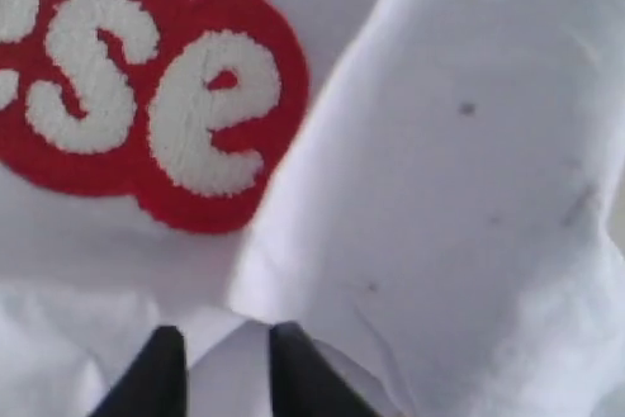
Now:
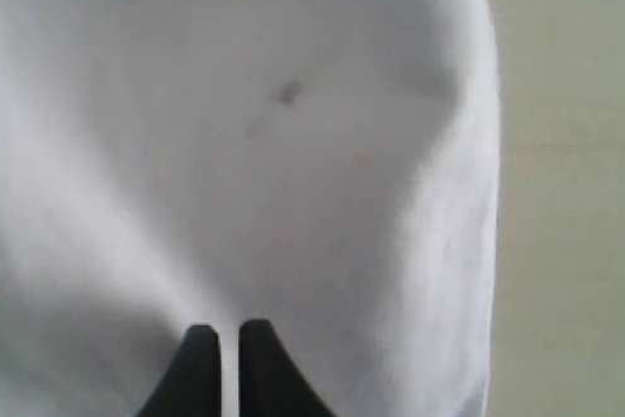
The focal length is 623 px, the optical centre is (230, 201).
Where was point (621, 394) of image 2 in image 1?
out of view
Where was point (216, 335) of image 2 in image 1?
on the gripper
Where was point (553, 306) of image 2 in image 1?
out of view
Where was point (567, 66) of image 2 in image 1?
out of view
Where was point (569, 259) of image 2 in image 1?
out of view
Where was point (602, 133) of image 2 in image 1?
out of view
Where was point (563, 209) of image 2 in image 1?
out of view
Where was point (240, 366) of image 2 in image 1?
on the gripper
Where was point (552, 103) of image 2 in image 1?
out of view
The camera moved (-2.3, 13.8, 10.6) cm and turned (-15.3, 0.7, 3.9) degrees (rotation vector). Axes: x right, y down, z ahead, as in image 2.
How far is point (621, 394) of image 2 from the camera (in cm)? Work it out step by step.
In image 1: out of view, so can't triangulate
Depth: about 16.0 cm
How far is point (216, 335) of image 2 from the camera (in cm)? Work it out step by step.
In image 1: it moves with the camera, so can't triangulate
Depth: about 11.0 cm
